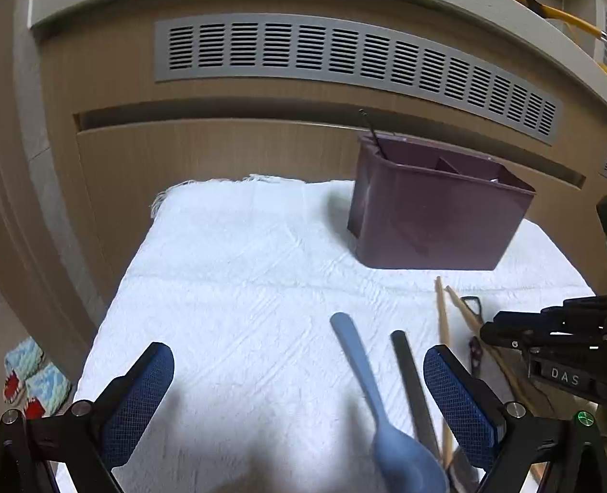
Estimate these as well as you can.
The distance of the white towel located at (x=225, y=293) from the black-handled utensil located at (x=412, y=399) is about 16.1 centimetres.
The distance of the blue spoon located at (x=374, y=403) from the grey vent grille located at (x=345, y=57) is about 33.9 centimetres.
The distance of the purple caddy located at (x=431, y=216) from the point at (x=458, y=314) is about 9.1 centimetres.
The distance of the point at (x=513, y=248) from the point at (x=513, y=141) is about 16.2 centimetres.
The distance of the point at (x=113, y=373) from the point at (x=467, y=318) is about 28.5 centimetres.
